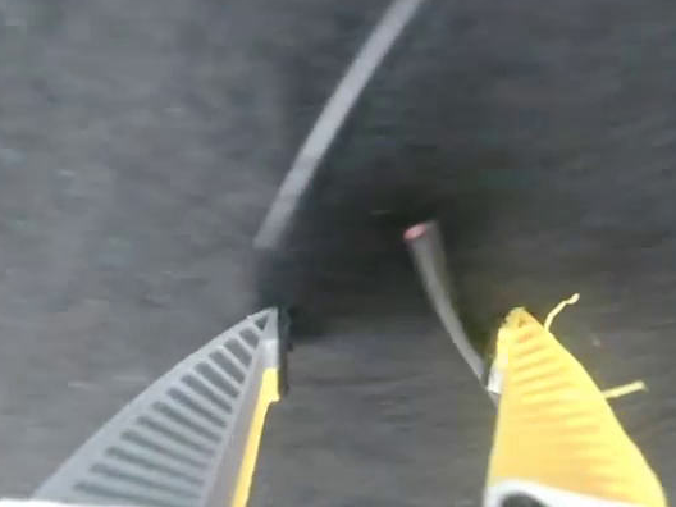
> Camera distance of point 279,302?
Looks like 140 millimeters.
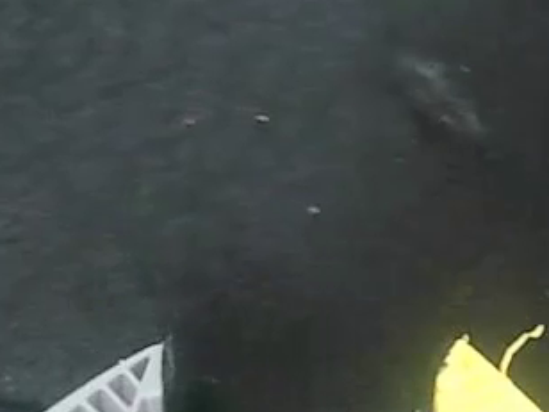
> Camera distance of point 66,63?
Looks like 134 millimeters.
